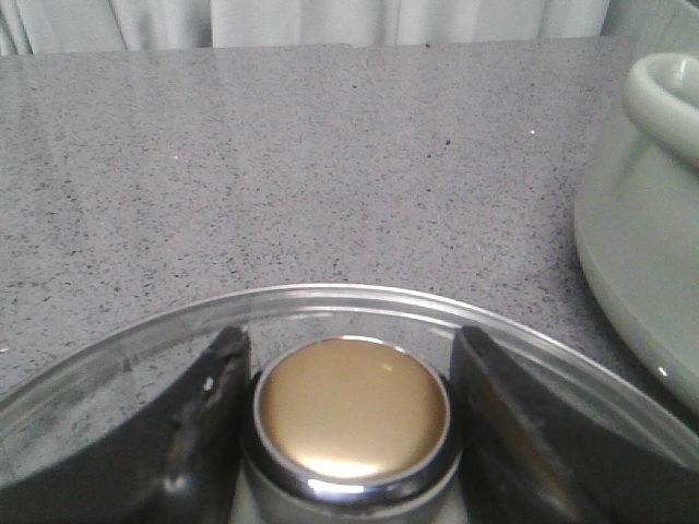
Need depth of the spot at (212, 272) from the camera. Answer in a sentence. It's about 26.3 cm away.
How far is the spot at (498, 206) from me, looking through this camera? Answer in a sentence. That's 31.6 cm.
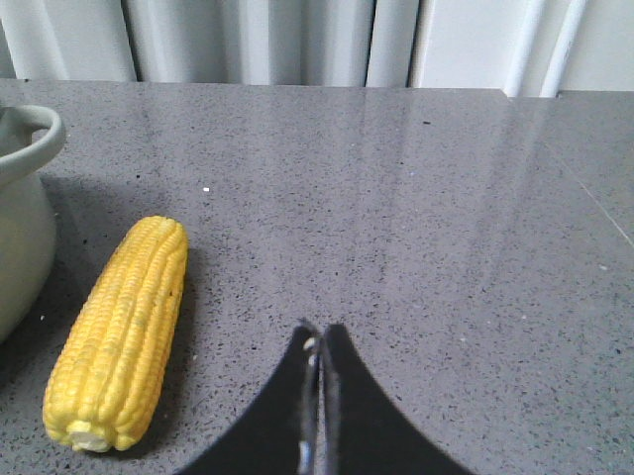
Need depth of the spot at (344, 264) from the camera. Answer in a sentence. It's about 35.9 cm away.
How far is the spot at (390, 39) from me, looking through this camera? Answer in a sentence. That's 62.0 cm.
